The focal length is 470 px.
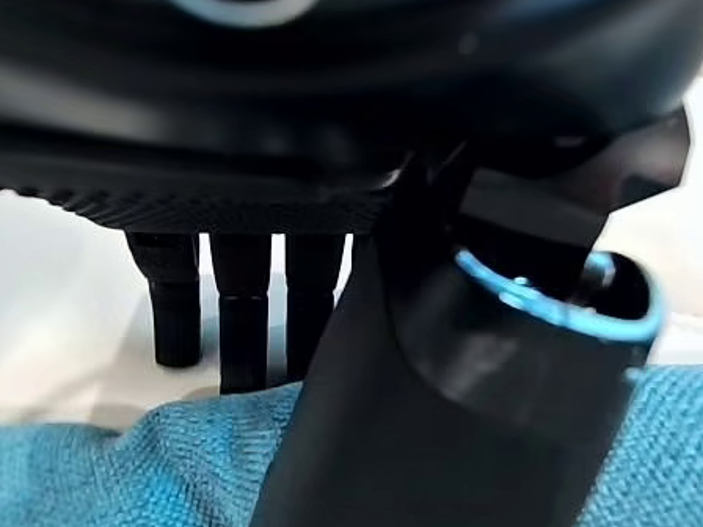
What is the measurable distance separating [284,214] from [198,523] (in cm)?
6.3

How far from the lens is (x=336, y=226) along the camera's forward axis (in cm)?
8.0

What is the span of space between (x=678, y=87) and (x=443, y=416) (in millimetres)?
45

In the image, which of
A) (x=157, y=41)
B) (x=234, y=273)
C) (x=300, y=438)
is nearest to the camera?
(x=157, y=41)

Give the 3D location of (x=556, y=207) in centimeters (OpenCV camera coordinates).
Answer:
(2.4, -0.6, 5.8)

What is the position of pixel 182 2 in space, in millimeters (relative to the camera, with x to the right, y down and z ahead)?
(-15, -24, 43)

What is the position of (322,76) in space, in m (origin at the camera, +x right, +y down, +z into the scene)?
(-0.003, -0.019, 0.049)

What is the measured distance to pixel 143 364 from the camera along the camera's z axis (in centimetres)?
15.0

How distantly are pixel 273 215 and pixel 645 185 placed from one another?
0.050 metres

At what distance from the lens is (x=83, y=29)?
0.044 m

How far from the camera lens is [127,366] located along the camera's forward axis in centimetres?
14.9

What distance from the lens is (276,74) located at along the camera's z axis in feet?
0.160

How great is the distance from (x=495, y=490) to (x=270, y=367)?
0.333 ft

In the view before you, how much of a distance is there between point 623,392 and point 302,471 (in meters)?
0.041

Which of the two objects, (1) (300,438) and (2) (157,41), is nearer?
(2) (157,41)

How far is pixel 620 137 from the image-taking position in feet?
0.194

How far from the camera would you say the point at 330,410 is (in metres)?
0.062

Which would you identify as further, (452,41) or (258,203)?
(258,203)

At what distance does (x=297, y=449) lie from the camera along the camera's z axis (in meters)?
0.066

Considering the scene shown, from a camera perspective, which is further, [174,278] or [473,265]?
[174,278]

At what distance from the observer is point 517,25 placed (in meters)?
0.048

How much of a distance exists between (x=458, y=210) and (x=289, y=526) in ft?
0.160

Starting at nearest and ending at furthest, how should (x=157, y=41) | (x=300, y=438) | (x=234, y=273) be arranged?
1. (x=157, y=41)
2. (x=300, y=438)
3. (x=234, y=273)
